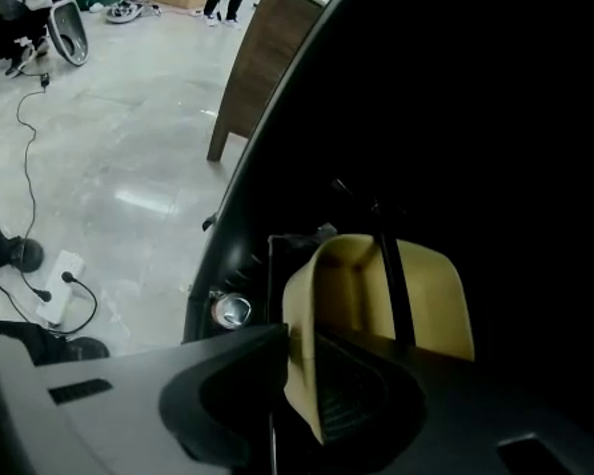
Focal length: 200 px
Question: So is point (167, 75) further from the camera than 20 inches, would you say? (yes/no)
Answer: yes

Question: Depth of point (111, 230) from the viewer, in inches?
Answer: 22.4

Question: Estimate depth: point (349, 294). I need it in inches.
Answer: 5.4

Question: Tell me which of point (181, 298) and point (454, 278) is more distant from the lens.
Answer: point (181, 298)

